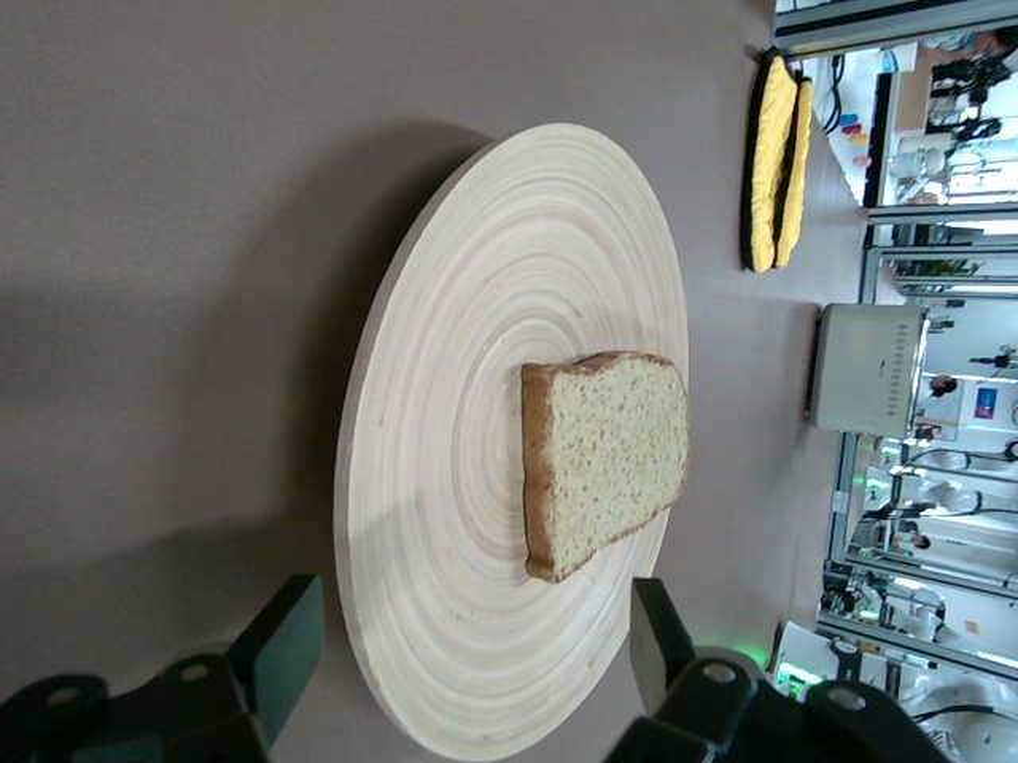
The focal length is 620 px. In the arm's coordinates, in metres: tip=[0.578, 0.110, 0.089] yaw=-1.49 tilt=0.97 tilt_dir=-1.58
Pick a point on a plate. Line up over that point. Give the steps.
Plate: at (479, 318)
Spot straight below the gripper: (348, 574)
Gap right in the image: about 0.101 m
Gap up in the image: about 0.074 m
Image right, in the arm's axes = (cos(yaw), sin(yaw)) = (cos(-1.49), sin(-1.49)) = (0.081, -0.997)
Image up, in the arm's axes = (-sin(yaw), cos(yaw)) = (0.997, 0.081)
Move = gap right * image right + gap up * image up = 0.101 * (0.081, -0.997) + 0.074 * (0.997, 0.081) = (0.082, -0.095) m
Target = tip + move = (0.578, 0.110) + (0.082, -0.095) = (0.660, 0.015) m
Length of the move = sqrt(0.082^2 + (-0.095)^2) = 0.125 m
Lined up before moving (within 0.02 m)? 0.125 >= 0.02, so no
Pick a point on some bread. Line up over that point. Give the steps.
Bread: at (613, 455)
Spot straight below the gripper: (348, 574)
Gap right in the image: about 0.202 m
Gap up in the image: about -0.010 m (as if seen from straight overhead; perspective puts the point's pixel above the landing spot)
Image right, in the arm's axes = (cos(yaw), sin(yaw)) = (cos(-1.49), sin(-1.49)) = (0.081, -0.997)
Image up, in the arm's axes = (-sin(yaw), cos(yaw)) = (0.997, 0.081)
Move = gap right * image right + gap up * image up = 0.202 * (0.081, -0.997) + (-0.010) * (0.997, 0.081) = (0.006, -0.202) m
Target = tip + move = (0.578, 0.110) + (0.006, -0.202) = (0.584, -0.092) m
Length of the move = sqrt(0.006^2 + (-0.202)^2) = 0.202 m
Lined up before moving (within 0.02 m)? 0.202 >= 0.02, so no
